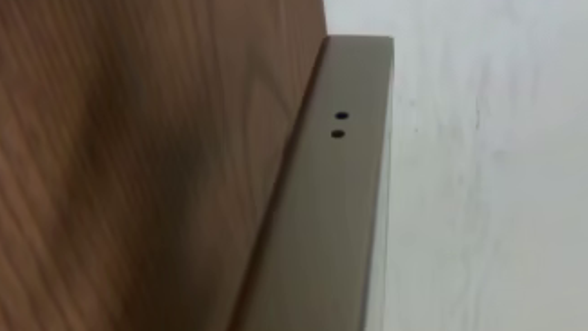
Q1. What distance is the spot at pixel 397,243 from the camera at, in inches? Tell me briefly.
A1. Maybe 25.3 inches.

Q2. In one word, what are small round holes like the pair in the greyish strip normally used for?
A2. Fastening

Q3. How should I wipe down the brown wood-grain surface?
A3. Gently, with a soft cloth

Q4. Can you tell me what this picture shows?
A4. A brown wood-grain surface is on the left, a plain greyish strip with two small dark holes runs beside it, and a pale, lightly marked surface is on the right.

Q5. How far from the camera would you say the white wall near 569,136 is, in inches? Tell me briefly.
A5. It's 17.6 inches away.

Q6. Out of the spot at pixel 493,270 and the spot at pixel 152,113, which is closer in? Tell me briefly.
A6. The nearer one is the spot at pixel 152,113.

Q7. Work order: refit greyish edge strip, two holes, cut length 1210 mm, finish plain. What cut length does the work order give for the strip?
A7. 1210 mm

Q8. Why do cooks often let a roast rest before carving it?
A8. Resting helps the meat hold on to its juices when it is cut.

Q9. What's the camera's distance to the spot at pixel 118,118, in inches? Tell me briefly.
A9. I'd say 13.6 inches.

